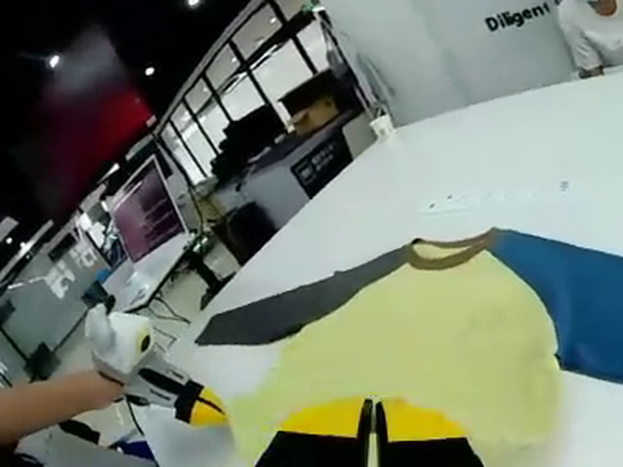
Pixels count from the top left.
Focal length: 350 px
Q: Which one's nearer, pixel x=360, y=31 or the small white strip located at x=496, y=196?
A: The small white strip located at x=496, y=196.
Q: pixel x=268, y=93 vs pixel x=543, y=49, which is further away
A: Pixel x=268, y=93.
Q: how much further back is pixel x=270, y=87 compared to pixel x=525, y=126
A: 11.2 ft.
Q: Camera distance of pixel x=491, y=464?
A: 0.6 ft.
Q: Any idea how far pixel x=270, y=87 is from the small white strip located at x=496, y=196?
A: 13.3 ft.
